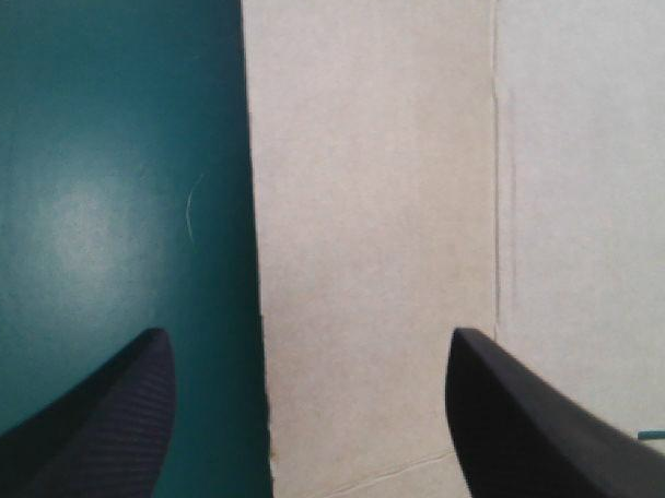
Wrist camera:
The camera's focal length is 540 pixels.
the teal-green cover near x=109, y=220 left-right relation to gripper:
left
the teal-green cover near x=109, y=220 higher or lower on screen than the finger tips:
higher
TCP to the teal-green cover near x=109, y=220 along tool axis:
10.8 cm
